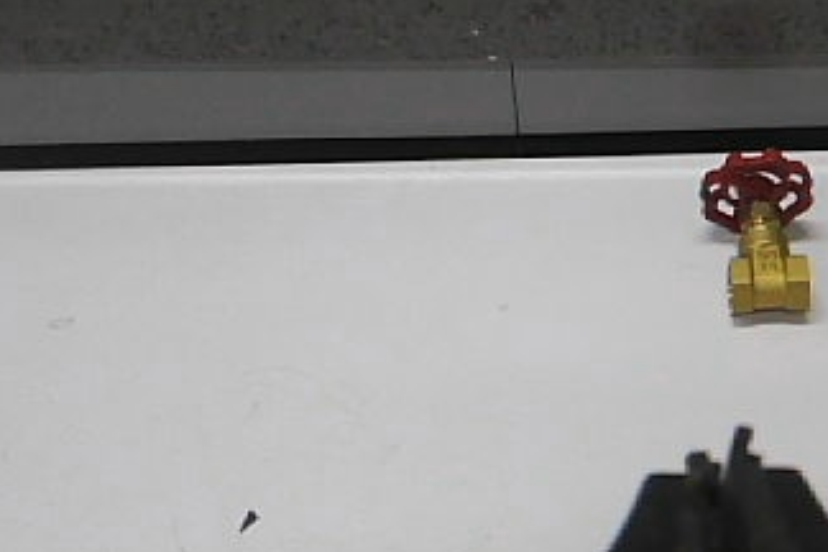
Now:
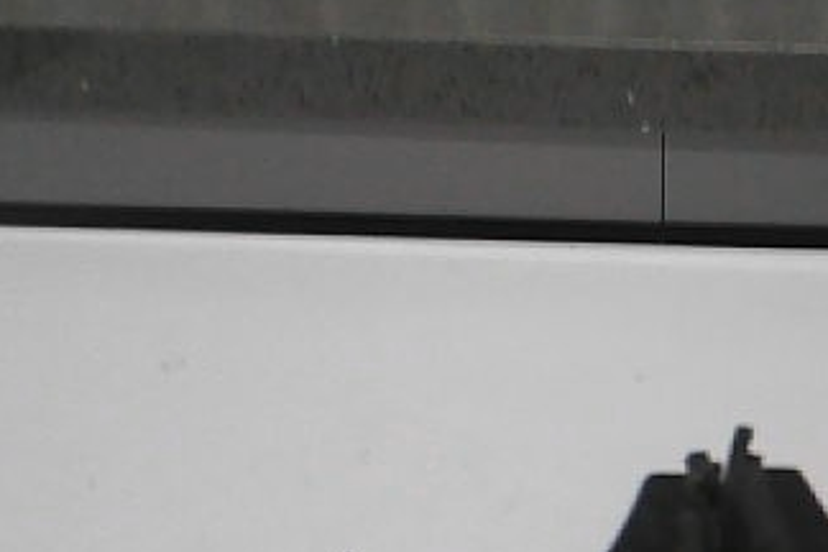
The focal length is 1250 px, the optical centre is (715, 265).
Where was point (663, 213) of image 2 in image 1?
[518, 127]
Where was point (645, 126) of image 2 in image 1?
[492, 56]
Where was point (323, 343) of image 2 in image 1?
[203, 291]
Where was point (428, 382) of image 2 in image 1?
[307, 327]
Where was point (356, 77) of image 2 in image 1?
[202, 22]
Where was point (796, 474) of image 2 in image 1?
on the gripper
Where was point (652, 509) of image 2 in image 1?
on the gripper
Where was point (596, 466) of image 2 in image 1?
[468, 404]
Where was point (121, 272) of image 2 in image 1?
out of view
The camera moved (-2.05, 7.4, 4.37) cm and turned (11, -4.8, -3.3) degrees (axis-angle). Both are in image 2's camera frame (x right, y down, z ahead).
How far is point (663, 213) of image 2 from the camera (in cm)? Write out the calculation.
Same point in image 1: (518, 127)
Lens distortion: small
Corrected for the turn = (518, 127) rotated by (-11, 4.8, 3.3) degrees = (626, 360)
Disparity in y = 360 - 213 = 147 px
Pixels from centre = 360 - 265 = 95 px
Depth = (focal length * move down - pixels from centre * move ahead) / disparity = (1250 * 7.4 - 95 * 4.37) / 147 = (9250 - 415.15) / 147 = 8834.85 / 147 = 60.1 cm
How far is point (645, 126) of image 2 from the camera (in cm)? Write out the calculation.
Same point in image 1: (492, 56)
Lens distortion: small
Corrected for the turn = (492, 56) rotated by (-11, 4.8, 3.3) degrees = (607, 290)
Disparity in y = 290 - 126 = 164 px
Pixels from centre = 290 - 265 = 25 px
Depth = (focal length * move down - pixels from centre * move ahead) / disparity = (1250 * 7.4 - 25 * 4.37) / 164 = (9250 - 109.25) / 164 = 9140.75 / 164 = 55.7 cm
